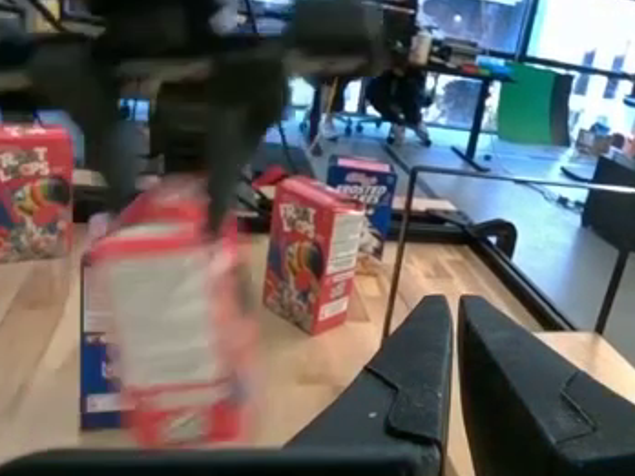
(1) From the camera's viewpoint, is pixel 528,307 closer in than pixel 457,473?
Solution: No.
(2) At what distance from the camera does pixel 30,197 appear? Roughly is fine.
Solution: ~58 centimeters.
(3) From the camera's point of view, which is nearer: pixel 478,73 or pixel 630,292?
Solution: Pixel 630,292.
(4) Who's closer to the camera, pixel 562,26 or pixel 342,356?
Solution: Pixel 342,356.
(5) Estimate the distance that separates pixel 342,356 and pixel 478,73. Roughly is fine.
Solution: ~418 centimeters.
